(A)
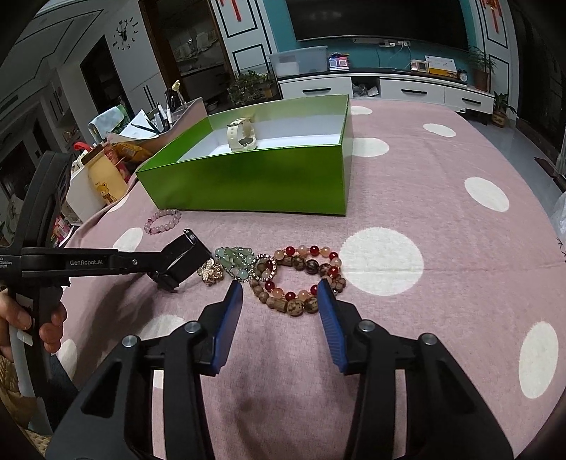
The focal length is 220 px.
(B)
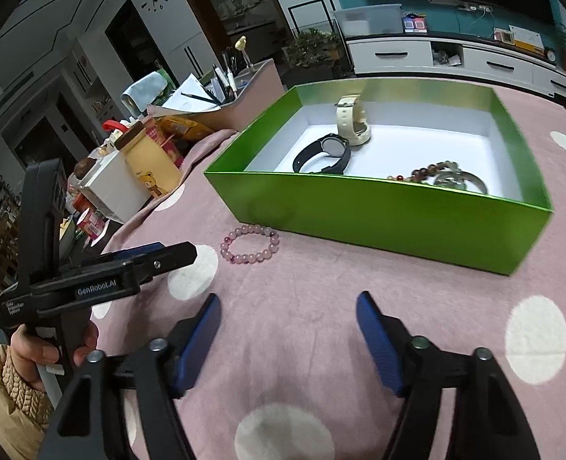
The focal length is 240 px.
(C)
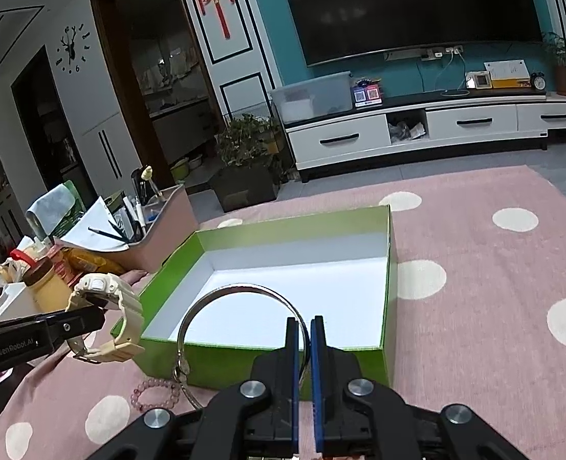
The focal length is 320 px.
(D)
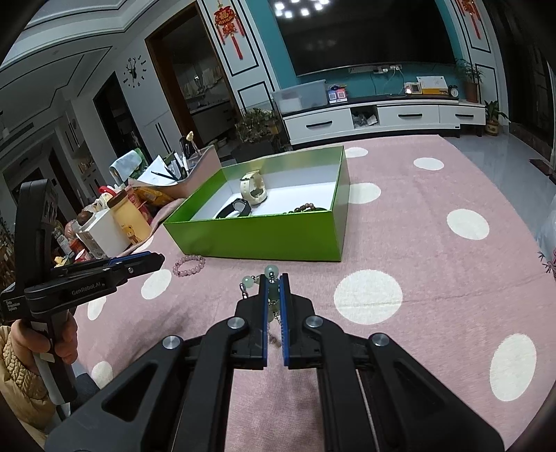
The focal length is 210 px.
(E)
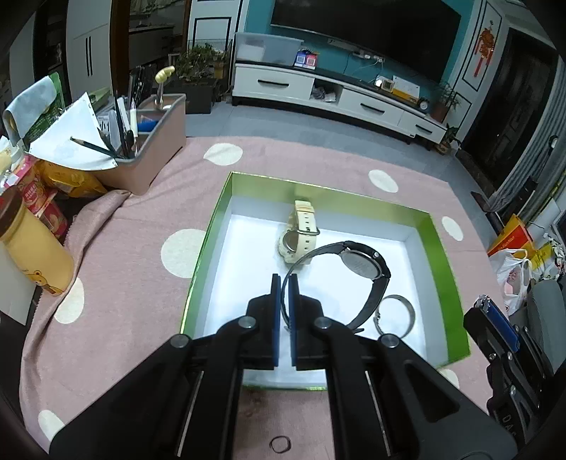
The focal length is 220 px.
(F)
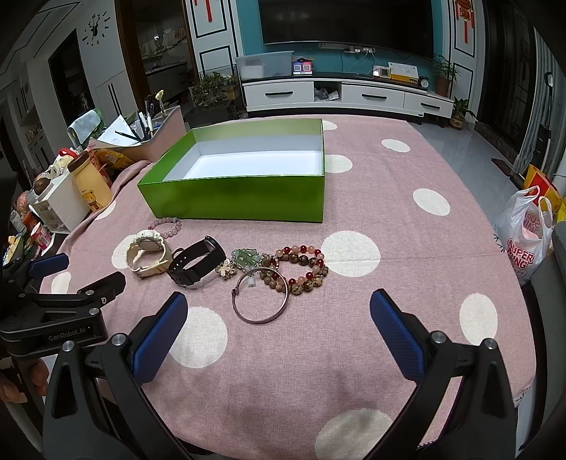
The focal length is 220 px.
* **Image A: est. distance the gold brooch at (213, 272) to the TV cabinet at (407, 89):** 194.7cm
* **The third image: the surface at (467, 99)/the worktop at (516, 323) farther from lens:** the surface at (467, 99)
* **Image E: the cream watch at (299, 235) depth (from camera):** 21.4cm
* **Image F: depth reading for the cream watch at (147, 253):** 28.1cm
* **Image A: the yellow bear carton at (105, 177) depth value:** 35.6cm
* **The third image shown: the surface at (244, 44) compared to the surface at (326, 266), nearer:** the surface at (326, 266)
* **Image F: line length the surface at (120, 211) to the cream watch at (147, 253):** 17.5cm
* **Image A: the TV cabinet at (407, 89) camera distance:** 127.0cm
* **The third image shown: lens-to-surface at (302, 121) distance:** 182.1cm
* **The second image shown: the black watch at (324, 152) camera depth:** 29.0cm
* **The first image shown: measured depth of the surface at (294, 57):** 135.9cm
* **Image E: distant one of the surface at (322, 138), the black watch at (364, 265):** the surface at (322, 138)
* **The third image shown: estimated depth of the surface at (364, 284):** 35.0cm
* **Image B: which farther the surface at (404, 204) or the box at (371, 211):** the box at (371, 211)
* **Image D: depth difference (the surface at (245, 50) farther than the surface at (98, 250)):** 115.0cm
